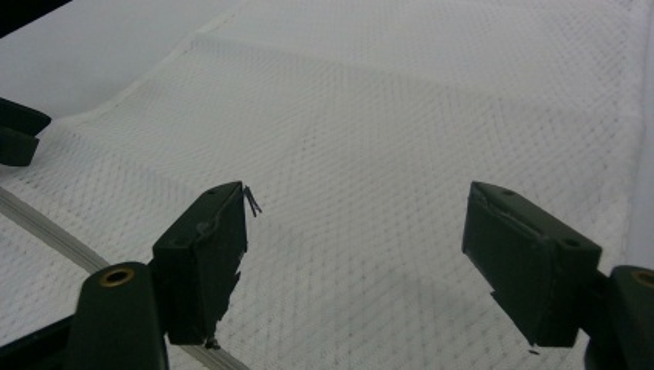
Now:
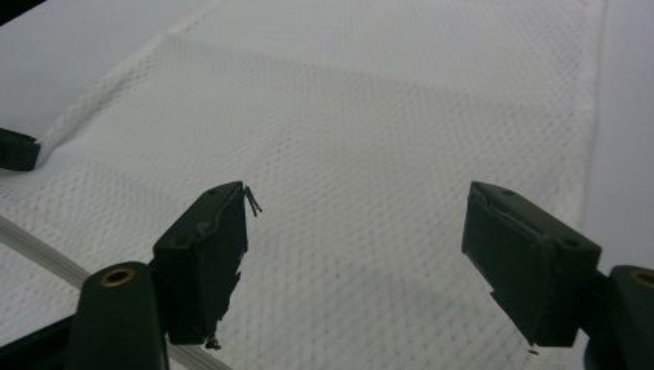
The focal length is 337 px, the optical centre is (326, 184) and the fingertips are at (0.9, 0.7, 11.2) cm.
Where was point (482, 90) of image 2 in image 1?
[517, 93]
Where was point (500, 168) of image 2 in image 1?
[537, 174]
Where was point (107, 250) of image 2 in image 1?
[127, 241]
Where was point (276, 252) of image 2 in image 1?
[300, 250]
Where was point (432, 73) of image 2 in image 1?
[464, 74]
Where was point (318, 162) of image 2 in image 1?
[343, 161]
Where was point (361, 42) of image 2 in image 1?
[390, 42]
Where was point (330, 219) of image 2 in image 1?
[356, 219]
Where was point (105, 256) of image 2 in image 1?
[125, 247]
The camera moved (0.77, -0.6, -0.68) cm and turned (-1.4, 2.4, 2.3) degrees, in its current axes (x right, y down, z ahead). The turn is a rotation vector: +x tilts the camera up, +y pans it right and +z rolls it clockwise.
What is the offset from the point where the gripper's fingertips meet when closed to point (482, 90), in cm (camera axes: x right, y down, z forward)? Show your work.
Same point in image 1: (517, 93)
Lens distortion: small, but there's too little parallax to triangulate reliably
Depth ≈ 26.2 cm
Right of the camera = (x - centre x) × depth / focal length = (482 - 326) × 26.2 / 337 = 12.1 cm
Down from the camera = (y - centre y) × depth / focal length = (90 - 184) × 26.2 / 337 = -7.3 cm
From the fingertips = (right, down, depth) - fingertips = (12.1, -7.3, 26.2) - (0.9, 0.7, 11.2) = (11.2, -8.0, 15.0) cm
Between the fingers? no
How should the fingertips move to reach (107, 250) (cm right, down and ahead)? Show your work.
Same point in image 1: (127, 241)
Lens distortion: small
Corrected for the turn = (127, 241) rotated by (1.4, -2.4, -2.3) degrees = (111, 242)
Shift in y = 242 - 250 = -8 px, too small to triangulate
Depth ≈ 21.4 cm
Right of the camera ≈ -14.1 cm
Down from the camera ≈ 4.2 cm
From the fingertips = (right, down, depth) - fingertips = (-14.1, 4.2, 21.4) - (0.9, 0.7, 11.2) = (-15.0, 3.5, 10.2) cm
Between the fingers? no
